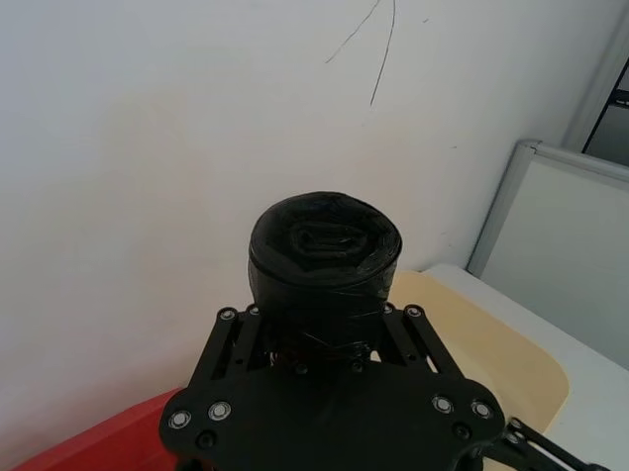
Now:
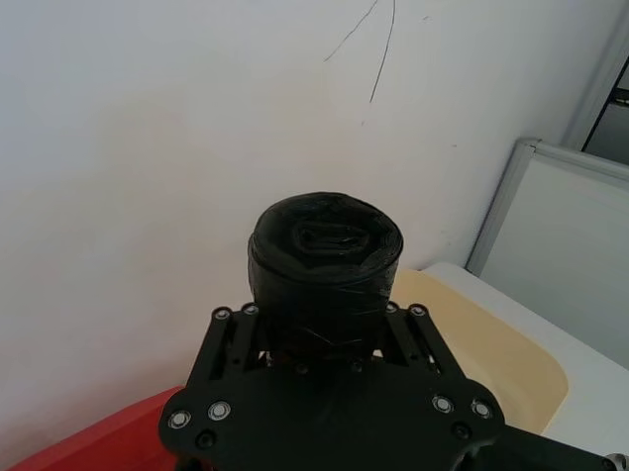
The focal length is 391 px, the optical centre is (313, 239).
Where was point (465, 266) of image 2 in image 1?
[465, 267]
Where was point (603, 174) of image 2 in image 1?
[604, 175]
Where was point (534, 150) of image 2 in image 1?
[534, 152]
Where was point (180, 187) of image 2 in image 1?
[182, 188]
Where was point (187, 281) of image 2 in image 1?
[189, 282]
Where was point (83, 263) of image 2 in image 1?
[85, 264]
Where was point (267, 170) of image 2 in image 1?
[269, 171]
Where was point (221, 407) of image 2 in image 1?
on the gripper
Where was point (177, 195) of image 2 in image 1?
[179, 196]
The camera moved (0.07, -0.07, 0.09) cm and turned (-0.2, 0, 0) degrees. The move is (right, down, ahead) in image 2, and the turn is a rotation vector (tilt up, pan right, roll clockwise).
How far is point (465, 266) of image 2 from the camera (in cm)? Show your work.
Match in image 1: (465, 267)
Lens distortion: small
Without the rotation = (465, 267) rotated by (0.2, 0, 0) degrees = (465, 266)
Parallax in x = 465 − 465 = 0 px, too small to triangulate
Estimated depth ≈ 89.2 cm
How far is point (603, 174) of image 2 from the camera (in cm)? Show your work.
Match in image 1: (604, 175)
Lens distortion: small
Without the rotation = (604, 175) rotated by (0.2, 0, 0) degrees = (604, 174)
Parallax in x = 604 − 603 = 1 px, too small to triangulate
Estimated depth ≈ 65.6 cm
